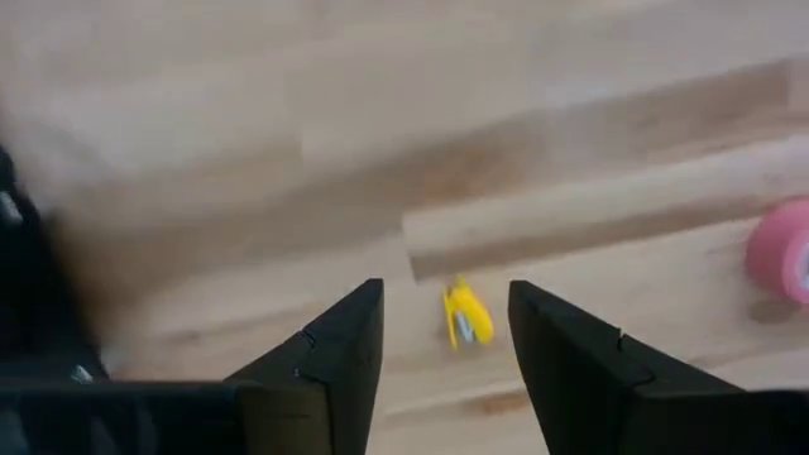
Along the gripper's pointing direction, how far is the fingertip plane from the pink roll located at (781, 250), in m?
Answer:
The pink roll located at (781, 250) is 0.126 metres ahead.
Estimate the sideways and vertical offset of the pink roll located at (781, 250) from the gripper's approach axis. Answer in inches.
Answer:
The sideways and vertical offset from the gripper's axis to the pink roll located at (781, 250) is 8.3 inches to the right and 1.5 inches down.
